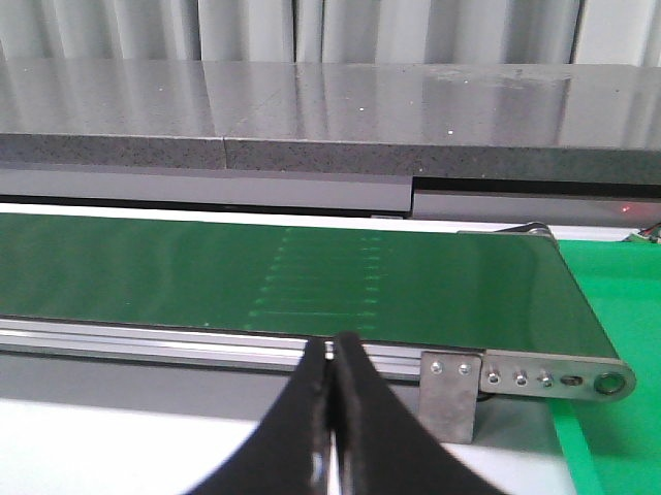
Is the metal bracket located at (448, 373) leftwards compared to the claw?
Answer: Nope
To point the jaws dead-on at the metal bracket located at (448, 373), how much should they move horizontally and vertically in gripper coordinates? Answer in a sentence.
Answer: In the tool frame, pointing the fingers straight at the metal bracket located at (448, 373) calls for a shift of 2.6 inches right and 4.3 inches down.
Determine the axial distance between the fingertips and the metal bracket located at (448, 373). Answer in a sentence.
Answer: Projected onto the approach axis, the distance from the fingertips to the metal bracket located at (448, 373) comes to 6.0 inches.
